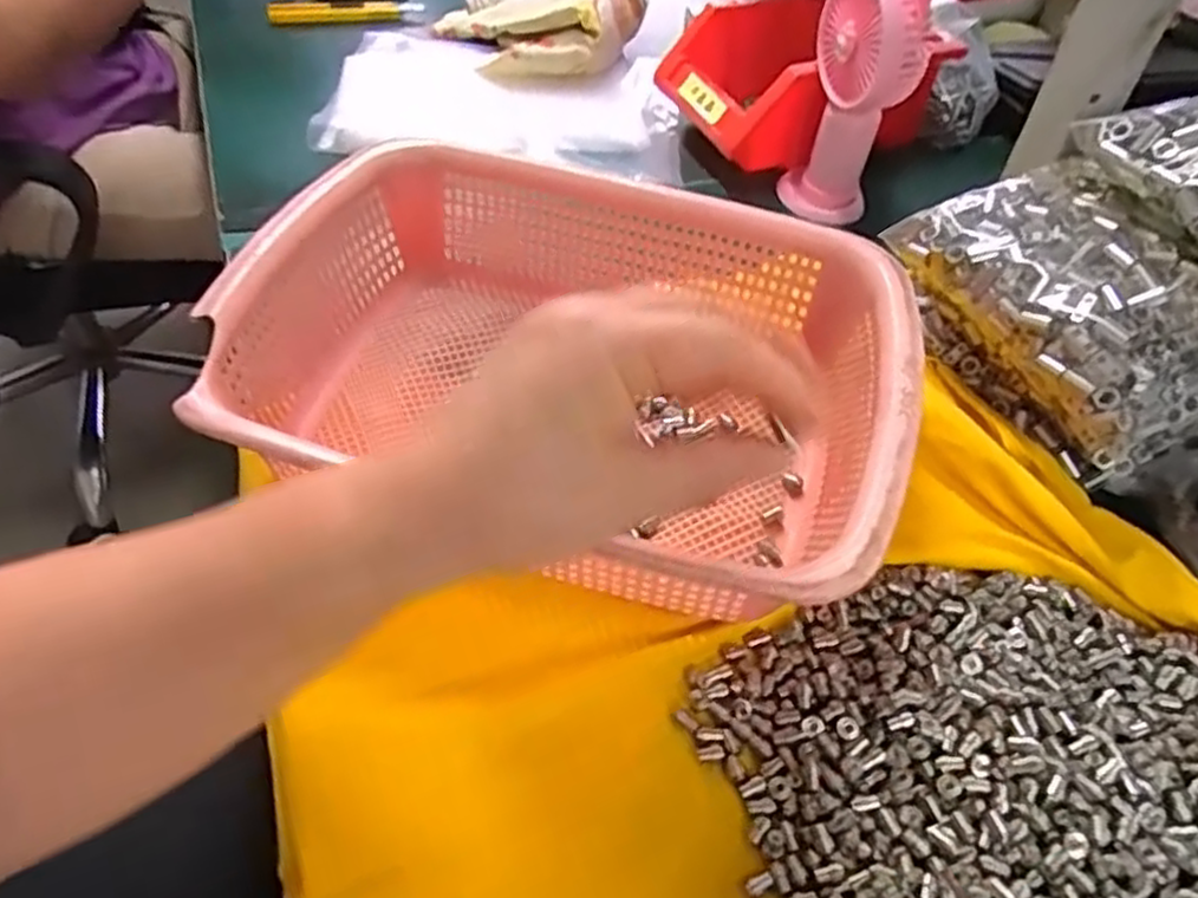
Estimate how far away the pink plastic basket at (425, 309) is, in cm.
38.6
